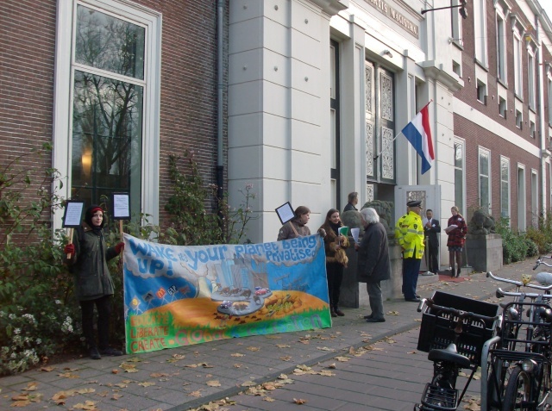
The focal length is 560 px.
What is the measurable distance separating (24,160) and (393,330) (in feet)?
18.3

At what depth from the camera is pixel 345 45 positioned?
1423 centimetres

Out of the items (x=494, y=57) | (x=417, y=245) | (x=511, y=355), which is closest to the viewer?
(x=511, y=355)

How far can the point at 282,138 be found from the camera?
11.0 metres

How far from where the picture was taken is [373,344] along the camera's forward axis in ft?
24.6

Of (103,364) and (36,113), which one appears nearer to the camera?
(103,364)

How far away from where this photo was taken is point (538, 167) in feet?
112

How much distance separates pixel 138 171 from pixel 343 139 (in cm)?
649

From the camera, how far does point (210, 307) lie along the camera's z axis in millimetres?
7148

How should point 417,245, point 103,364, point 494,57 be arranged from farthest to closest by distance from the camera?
point 494,57 → point 417,245 → point 103,364

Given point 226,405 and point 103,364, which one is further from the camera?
point 103,364

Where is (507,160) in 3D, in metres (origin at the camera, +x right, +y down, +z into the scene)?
(11.33, -2.19, 27.42)

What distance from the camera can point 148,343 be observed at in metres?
6.50

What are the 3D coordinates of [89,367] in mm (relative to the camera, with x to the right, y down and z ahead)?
(-1949, 1693, 5852)

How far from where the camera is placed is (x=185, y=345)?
687cm

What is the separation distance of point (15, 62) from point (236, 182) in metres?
4.52

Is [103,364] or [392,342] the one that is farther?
[392,342]

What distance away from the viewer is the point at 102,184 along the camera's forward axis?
28.2 ft

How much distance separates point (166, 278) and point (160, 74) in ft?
13.5

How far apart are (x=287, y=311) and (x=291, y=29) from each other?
20.0 ft

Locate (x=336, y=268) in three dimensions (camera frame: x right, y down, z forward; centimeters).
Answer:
(98, 102, 905)

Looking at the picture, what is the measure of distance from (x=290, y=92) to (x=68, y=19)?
4.57m

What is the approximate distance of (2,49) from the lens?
716cm
